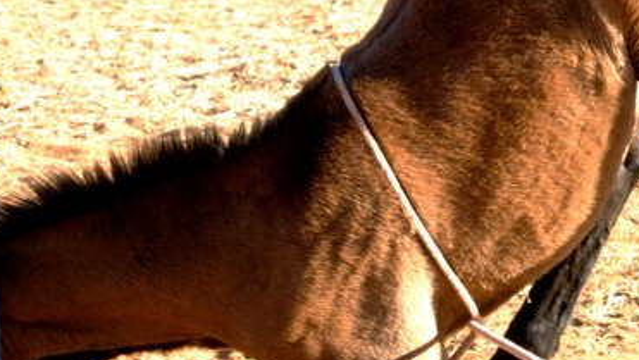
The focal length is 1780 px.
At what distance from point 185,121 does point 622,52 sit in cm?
342

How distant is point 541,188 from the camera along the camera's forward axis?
433 cm

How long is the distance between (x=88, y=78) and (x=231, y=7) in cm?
150

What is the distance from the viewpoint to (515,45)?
168 inches

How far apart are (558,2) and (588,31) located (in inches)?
3.9

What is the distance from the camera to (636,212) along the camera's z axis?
643 centimetres

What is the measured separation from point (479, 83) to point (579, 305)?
5.10 ft

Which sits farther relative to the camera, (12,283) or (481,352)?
(481,352)

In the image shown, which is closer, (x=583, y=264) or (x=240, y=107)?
(x=583, y=264)

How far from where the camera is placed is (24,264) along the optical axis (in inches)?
178

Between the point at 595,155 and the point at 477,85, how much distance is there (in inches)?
13.4

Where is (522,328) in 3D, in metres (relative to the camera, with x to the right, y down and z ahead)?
(0.57, 0.41, 5.00)

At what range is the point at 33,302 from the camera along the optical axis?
4.51 metres

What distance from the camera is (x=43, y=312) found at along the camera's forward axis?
4527 mm

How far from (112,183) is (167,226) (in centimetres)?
21

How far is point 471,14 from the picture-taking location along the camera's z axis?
4317 millimetres

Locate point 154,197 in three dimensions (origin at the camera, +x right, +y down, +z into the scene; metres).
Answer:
(-0.42, 0.04, 4.54)

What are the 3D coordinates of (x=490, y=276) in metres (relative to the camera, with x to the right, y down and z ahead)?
(0.42, 0.24, 4.41)

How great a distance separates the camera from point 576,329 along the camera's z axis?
18.0 feet

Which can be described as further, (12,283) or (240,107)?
(240,107)

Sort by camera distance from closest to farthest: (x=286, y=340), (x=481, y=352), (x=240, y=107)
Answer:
1. (x=286, y=340)
2. (x=481, y=352)
3. (x=240, y=107)

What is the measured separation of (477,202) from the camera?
434 cm

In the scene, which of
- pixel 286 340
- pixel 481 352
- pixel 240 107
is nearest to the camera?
pixel 286 340
